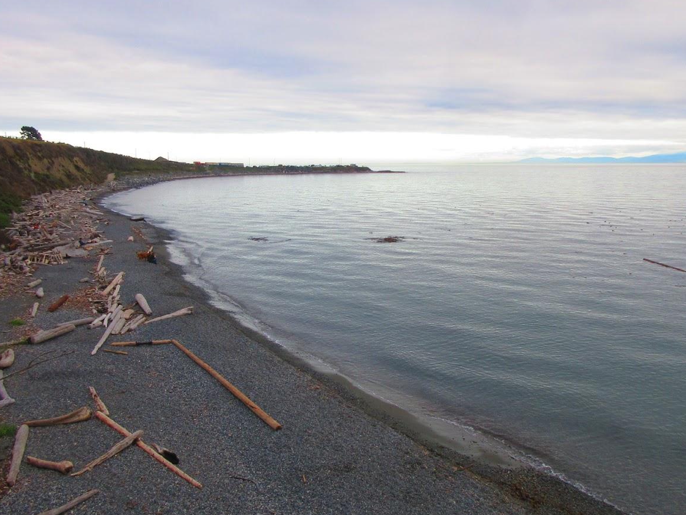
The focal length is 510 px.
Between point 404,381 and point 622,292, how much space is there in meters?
14.2

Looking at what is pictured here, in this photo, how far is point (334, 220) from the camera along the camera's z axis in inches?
2188

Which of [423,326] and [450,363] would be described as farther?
[423,326]

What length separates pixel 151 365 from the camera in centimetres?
1445

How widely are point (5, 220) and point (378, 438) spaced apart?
32702 mm

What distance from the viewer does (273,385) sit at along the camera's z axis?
13.8m

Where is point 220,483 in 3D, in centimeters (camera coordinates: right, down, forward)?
(-217, 404, 910)

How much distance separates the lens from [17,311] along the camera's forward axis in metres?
18.4

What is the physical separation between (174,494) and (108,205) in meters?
67.5

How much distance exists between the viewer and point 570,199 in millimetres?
75419

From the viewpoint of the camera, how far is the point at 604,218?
5080 centimetres

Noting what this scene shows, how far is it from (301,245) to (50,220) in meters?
19.9

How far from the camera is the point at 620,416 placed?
12672 mm

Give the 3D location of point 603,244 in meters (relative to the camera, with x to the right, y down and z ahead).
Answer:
(18.90, -0.95, 35.90)

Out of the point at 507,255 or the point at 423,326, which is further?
the point at 507,255

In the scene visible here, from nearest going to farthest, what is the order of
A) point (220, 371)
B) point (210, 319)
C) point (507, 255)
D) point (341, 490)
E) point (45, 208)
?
point (341, 490) < point (220, 371) < point (210, 319) < point (507, 255) < point (45, 208)

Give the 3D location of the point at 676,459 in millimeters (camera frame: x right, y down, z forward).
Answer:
(7323, 4429, 10803)

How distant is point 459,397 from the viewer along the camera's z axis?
13.8m

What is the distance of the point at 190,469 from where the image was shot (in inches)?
372

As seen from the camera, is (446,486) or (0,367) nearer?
(446,486)

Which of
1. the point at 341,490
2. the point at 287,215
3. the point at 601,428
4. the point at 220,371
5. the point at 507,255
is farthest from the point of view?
the point at 287,215

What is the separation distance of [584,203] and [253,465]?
70247mm

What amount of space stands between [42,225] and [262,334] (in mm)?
25157
